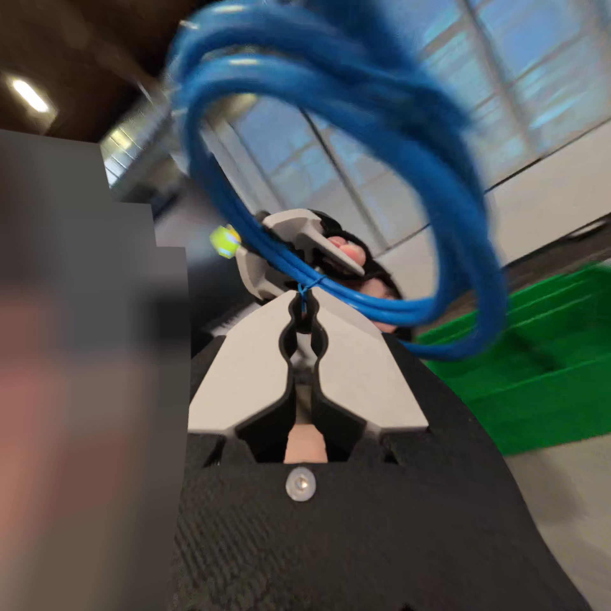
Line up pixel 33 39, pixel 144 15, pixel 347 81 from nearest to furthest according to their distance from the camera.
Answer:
1. pixel 347 81
2. pixel 33 39
3. pixel 144 15

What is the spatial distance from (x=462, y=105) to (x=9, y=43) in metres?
3.441

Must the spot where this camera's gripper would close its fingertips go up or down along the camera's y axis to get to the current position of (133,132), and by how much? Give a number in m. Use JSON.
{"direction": "up", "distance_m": 1.494}

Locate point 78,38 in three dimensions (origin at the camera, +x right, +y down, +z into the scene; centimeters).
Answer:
(-154.0, -181.2, 173.9)

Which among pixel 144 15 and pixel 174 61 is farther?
pixel 144 15

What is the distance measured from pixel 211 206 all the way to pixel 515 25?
2.966 m

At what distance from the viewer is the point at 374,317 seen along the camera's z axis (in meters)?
0.117

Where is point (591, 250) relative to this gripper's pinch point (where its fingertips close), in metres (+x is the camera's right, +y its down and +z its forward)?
(2.205, -0.416, 1.831)

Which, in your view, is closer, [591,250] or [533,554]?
[533,554]

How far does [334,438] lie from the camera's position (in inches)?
2.87

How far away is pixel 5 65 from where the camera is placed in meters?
1.768

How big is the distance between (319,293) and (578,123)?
3472 mm

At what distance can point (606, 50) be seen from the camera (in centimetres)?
204.8

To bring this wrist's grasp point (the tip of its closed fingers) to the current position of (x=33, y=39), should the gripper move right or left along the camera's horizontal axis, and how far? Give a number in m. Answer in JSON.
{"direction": "left", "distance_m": 1.837}

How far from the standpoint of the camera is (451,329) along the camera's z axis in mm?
481

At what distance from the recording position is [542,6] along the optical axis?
2.070 m

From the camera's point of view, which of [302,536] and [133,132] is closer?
[302,536]

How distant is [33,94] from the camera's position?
1.935 m

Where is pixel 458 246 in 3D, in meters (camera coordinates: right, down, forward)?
(0.032, -0.012, 0.054)

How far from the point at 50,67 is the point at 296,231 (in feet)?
10.187

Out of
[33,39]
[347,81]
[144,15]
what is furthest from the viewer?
[144,15]

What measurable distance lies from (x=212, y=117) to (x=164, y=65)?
0.526 metres

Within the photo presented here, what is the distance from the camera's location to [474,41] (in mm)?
2208

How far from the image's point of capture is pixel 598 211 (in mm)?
2245

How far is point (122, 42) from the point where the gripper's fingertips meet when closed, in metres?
3.206

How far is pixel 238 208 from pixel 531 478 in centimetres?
40.8

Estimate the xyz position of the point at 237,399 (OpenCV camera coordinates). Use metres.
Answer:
(-0.019, 0.026, 0.071)
